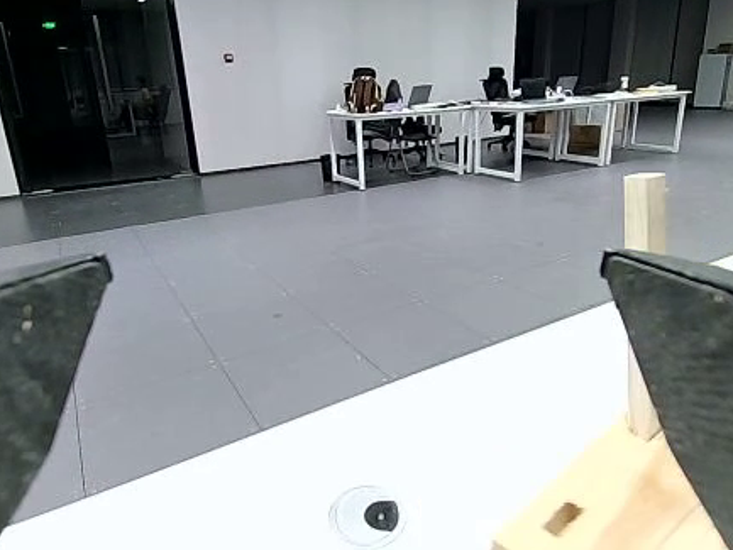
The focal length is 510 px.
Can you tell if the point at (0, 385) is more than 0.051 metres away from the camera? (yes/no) Yes
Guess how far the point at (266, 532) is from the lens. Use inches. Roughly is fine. Roughly 16 inches
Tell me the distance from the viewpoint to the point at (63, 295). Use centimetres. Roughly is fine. Roughly 9 centimetres
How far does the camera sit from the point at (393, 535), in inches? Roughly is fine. Roughly 15 inches
